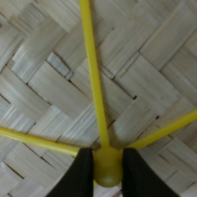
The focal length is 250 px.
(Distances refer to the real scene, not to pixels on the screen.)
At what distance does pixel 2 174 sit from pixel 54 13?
9.2 centimetres

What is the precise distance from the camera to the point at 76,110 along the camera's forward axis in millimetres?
122

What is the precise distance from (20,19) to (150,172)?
8.5cm

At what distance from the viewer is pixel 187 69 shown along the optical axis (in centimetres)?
11.3

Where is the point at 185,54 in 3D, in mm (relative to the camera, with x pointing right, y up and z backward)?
(39, 20, -111)

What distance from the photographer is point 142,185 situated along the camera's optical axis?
82 mm

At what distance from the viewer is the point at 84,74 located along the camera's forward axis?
0.117 metres

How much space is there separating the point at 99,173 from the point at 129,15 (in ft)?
0.231

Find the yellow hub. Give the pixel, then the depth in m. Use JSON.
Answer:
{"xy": [107, 172], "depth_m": 0.111}

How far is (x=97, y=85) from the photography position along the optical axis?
0.115 metres

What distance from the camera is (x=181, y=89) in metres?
0.117

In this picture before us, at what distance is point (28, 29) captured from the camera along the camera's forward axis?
0.367 ft

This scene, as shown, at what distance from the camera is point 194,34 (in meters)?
0.108

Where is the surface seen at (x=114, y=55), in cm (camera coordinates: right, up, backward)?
(0.7, 2.0, -11.3)

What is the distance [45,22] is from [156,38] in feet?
0.162
